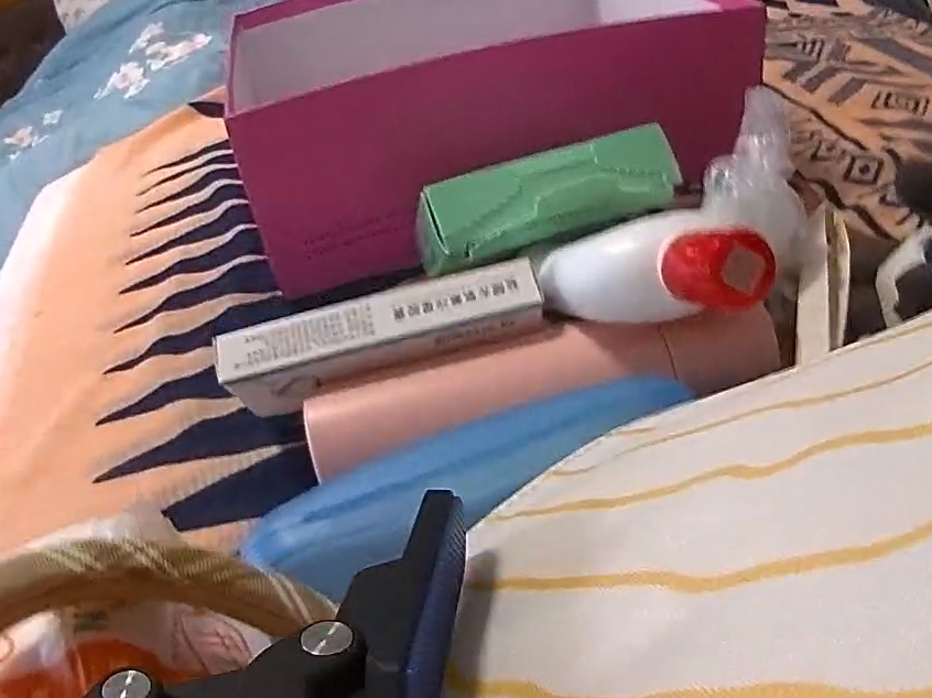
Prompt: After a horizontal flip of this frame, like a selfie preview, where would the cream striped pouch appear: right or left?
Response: left

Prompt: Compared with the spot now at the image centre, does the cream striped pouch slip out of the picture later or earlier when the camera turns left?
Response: earlier

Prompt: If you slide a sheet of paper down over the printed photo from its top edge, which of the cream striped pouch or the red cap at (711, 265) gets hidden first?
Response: the red cap

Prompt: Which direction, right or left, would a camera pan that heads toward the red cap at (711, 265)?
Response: right

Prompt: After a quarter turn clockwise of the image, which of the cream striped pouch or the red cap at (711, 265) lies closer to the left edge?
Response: the cream striped pouch

